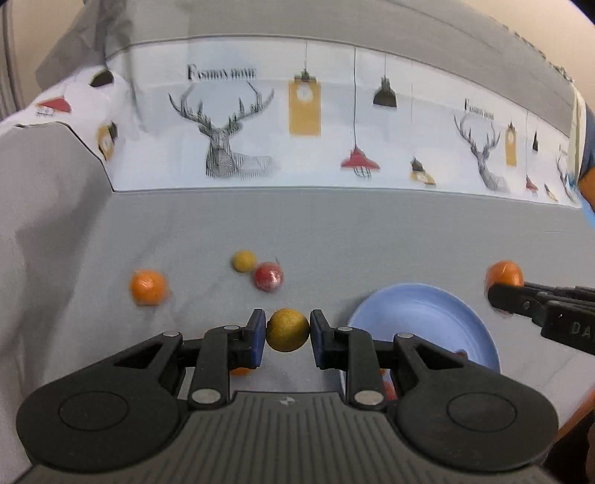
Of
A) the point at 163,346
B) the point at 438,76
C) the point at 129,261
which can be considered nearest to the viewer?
the point at 163,346

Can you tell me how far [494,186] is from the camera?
543 mm

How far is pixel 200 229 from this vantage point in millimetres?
353

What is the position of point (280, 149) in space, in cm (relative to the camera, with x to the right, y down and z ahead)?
(-1.7, -17.6, 47.2)

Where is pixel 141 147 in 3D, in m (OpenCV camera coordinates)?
(-0.269, -0.182, 0.426)

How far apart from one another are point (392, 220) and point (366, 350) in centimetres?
36.0

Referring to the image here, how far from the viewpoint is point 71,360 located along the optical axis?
0.205 meters

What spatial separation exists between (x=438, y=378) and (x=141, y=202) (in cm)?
41.4

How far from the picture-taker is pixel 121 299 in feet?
0.874

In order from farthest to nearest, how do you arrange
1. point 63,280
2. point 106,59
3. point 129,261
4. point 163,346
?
point 106,59 → point 129,261 → point 63,280 → point 163,346

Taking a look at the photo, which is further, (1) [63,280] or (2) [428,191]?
(2) [428,191]

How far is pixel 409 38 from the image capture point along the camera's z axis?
421 millimetres

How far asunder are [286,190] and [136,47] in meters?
0.396

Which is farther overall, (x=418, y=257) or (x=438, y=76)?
(x=438, y=76)

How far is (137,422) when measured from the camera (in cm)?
4.6

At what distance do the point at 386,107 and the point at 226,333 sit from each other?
0.549m

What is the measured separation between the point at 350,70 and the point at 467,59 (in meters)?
0.335

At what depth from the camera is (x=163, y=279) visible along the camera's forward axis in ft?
0.886

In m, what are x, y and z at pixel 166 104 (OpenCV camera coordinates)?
(-0.226, -0.264, 0.423)

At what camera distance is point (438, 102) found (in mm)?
497

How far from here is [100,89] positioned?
34.3cm

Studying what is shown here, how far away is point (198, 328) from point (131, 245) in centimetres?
15.0
